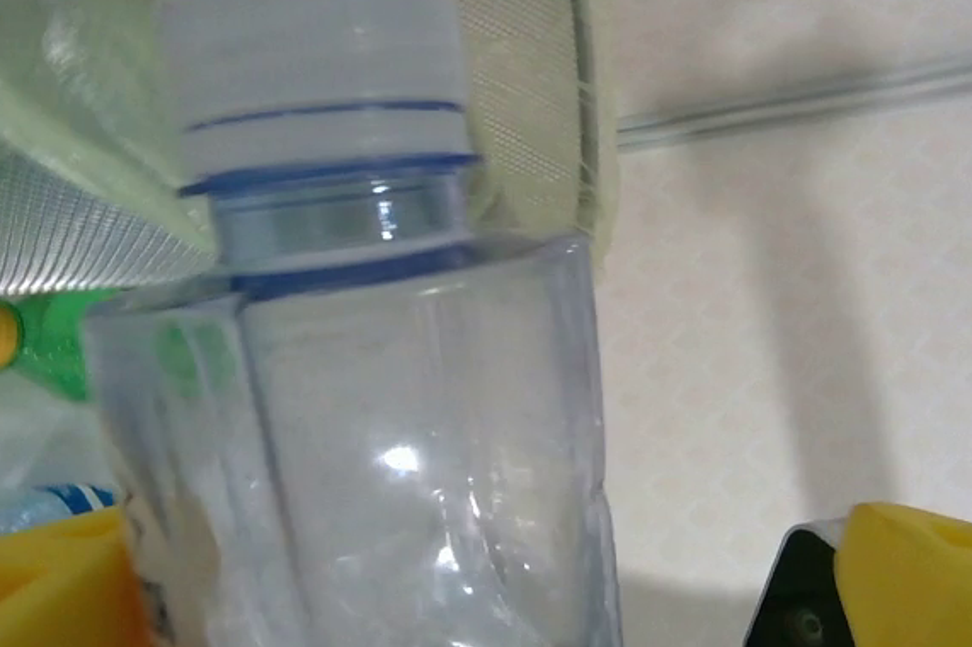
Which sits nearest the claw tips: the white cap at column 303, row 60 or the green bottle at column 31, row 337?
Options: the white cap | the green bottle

the white cap

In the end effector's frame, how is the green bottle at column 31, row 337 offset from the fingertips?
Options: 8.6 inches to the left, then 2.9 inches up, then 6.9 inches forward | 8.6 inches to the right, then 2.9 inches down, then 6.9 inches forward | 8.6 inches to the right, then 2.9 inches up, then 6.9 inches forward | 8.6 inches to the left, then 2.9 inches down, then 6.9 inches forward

8.6 inches to the left, then 2.9 inches down, then 6.9 inches forward

